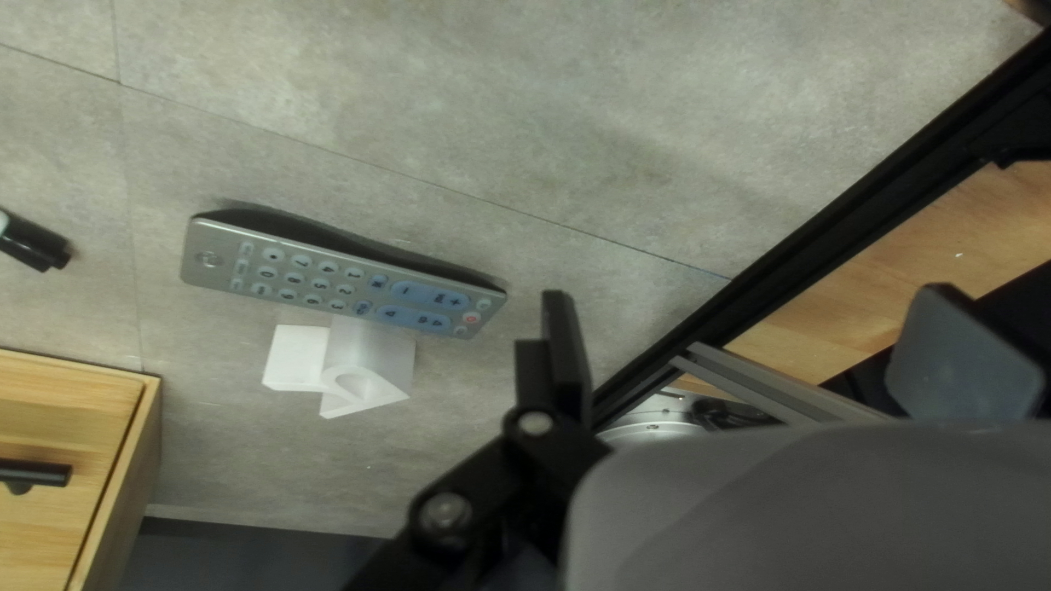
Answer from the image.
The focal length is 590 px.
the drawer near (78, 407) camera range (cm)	37.0
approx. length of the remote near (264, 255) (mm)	149
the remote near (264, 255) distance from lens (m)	0.265
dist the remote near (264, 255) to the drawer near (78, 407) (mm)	211
